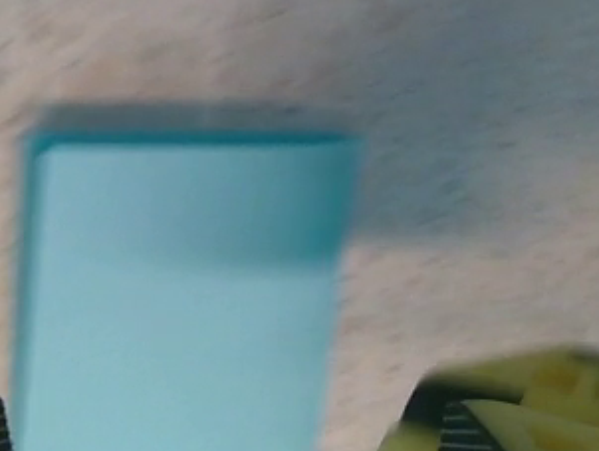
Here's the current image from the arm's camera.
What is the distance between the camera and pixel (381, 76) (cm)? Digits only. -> 22.2
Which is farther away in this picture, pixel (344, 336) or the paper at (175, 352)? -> pixel (344, 336)
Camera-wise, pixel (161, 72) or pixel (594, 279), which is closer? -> pixel (161, 72)
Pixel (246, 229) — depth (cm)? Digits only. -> 20.5
